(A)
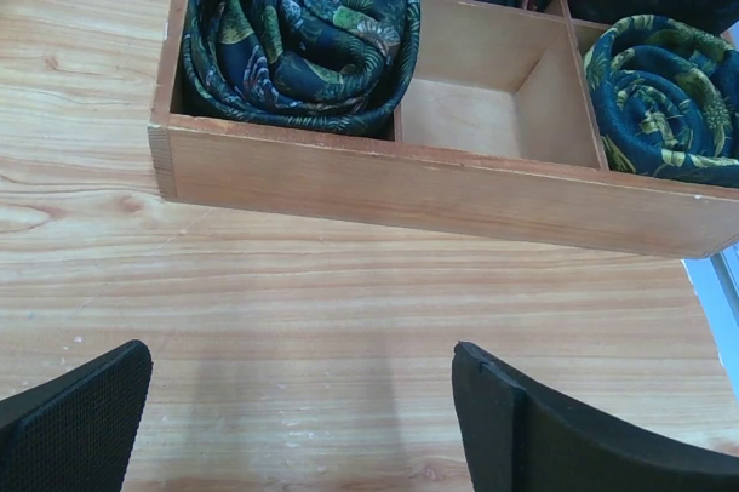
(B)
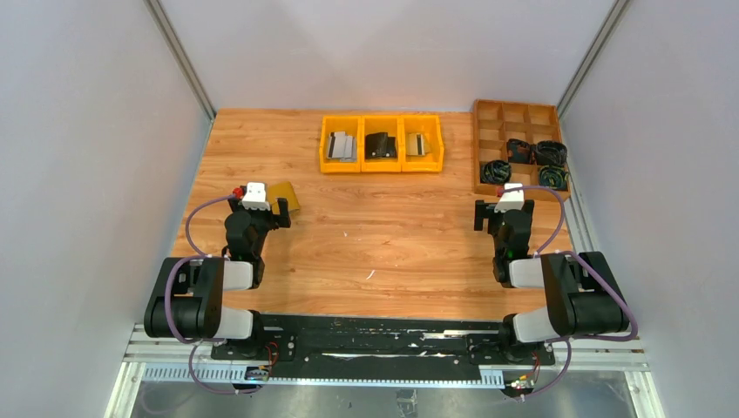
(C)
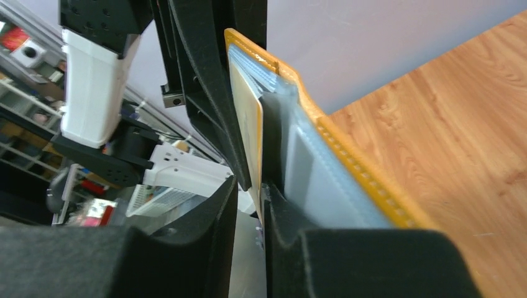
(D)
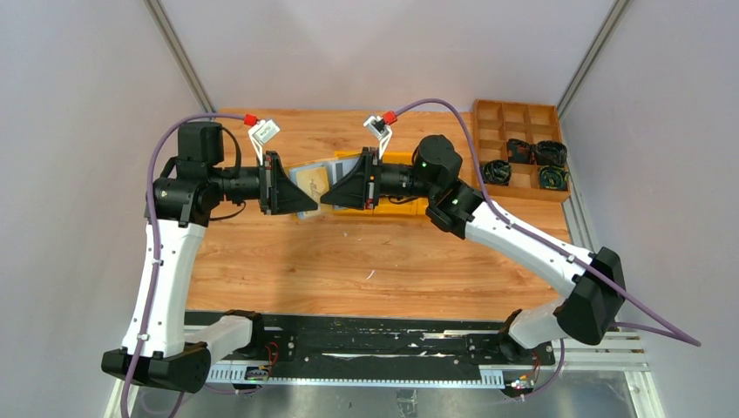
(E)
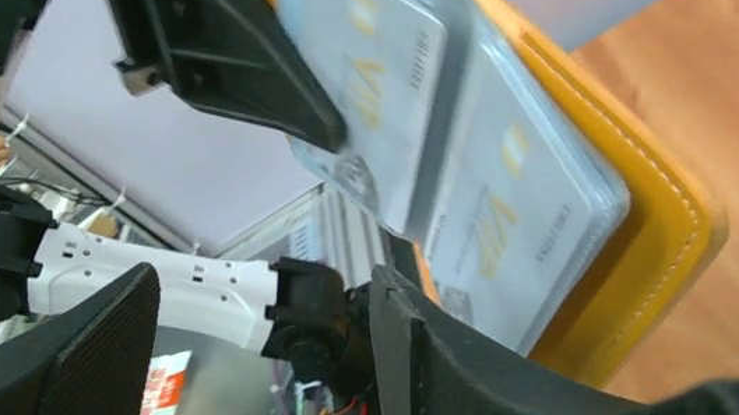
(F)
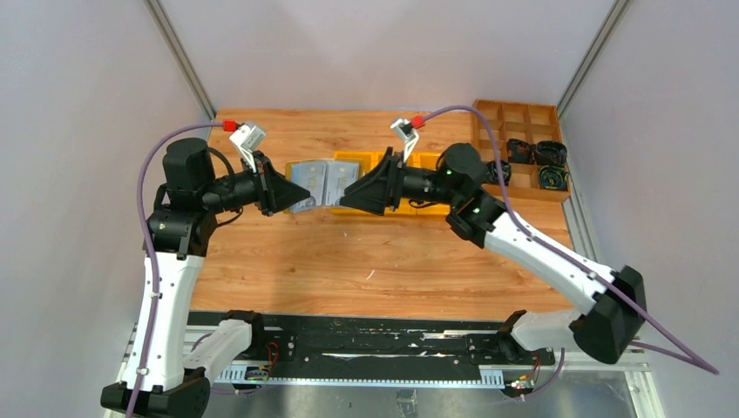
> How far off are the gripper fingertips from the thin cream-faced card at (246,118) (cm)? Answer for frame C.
3.6 centimetres.
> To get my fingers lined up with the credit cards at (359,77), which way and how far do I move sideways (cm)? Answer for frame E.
2.7 centimetres to the right.
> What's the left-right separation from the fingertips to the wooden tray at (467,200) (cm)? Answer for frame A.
6.6 centimetres to the right.
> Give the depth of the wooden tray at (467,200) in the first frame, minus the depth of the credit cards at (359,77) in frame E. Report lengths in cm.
3.7 centimetres.
